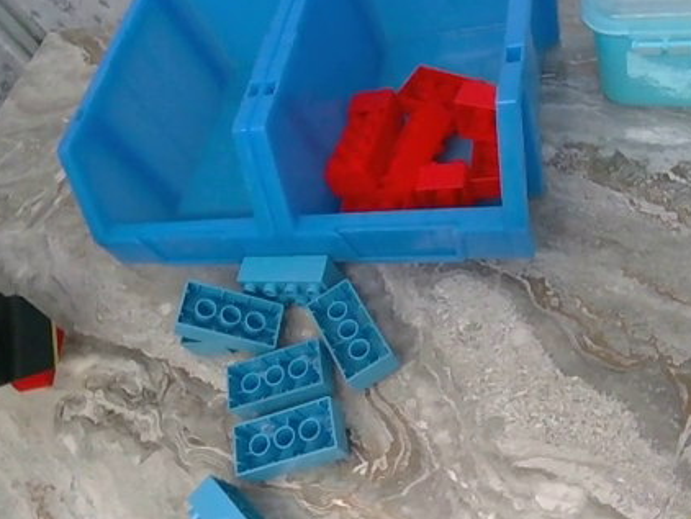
Question: How do the light blue brick near [305, 436] and the bright blue plastic tray near [203, 133] compare, which is closer to the camera?
Answer: light blue brick

Question: Figure out the length of the light blue brick near [305, 436]. Report lengths in inches. Leave out the unit.
Answer: 2.6

Question: Find the true width of the light blue brick near [305, 436]. Report lengths in inches. Leave out the unit.
Answer: 1.4

Question: Distance, the bright blue plastic tray near [203, 133] to the light blue brick near [305, 436]? Report lengths in inches. Leave out the unit.
Answer: 12.0

